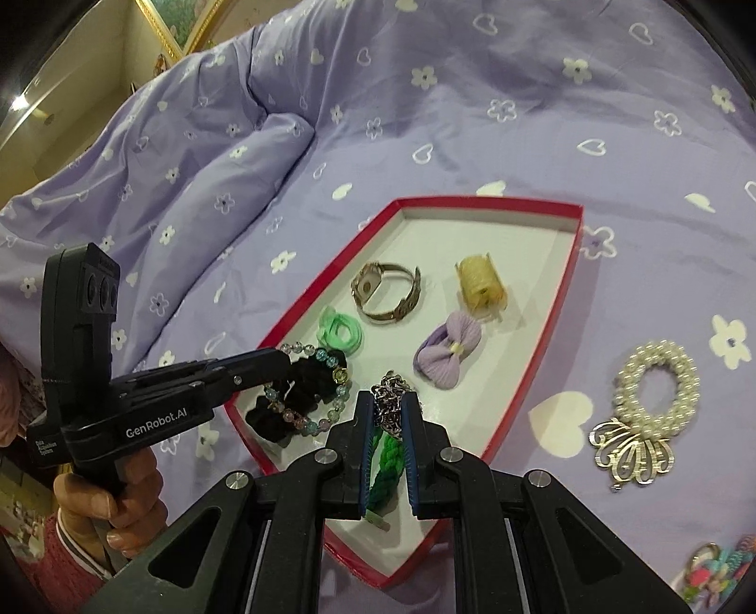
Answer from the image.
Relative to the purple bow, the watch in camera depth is farther.
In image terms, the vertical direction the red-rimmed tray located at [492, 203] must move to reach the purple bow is down.
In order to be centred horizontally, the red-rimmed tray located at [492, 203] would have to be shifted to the left.
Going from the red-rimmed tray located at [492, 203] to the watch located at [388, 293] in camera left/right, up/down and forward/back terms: 9.9 centimetres to the left, 8.7 centimetres down and 1.4 centimetres forward.
